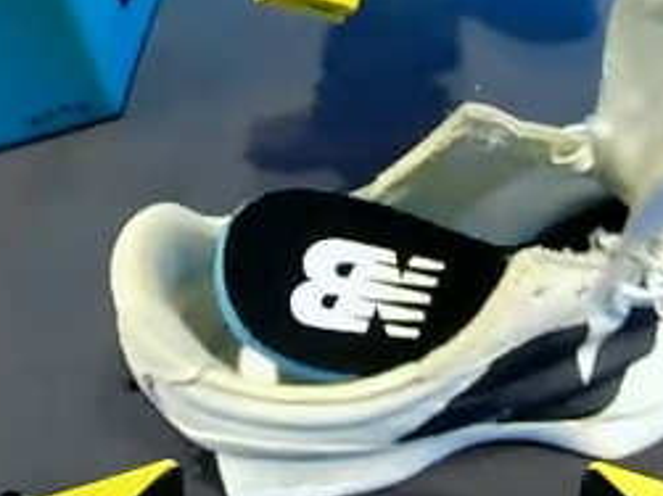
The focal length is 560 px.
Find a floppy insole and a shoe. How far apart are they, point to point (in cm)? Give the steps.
Floppy insole: at (334, 286), depth ≈ 15.7 cm
Shoe: at (593, 346), depth ≈ 17.2 cm
Offset in the image plane ≈ 8.5 cm
Depth offset = 17.2 − 15.7 = 1.5 cm
Total distance = √(offset in the image plane² + depth offset²) = √(8.5² + 1.5²) = 8.6 cm
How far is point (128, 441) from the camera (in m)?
0.22
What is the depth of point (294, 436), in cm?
16.4
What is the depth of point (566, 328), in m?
0.16
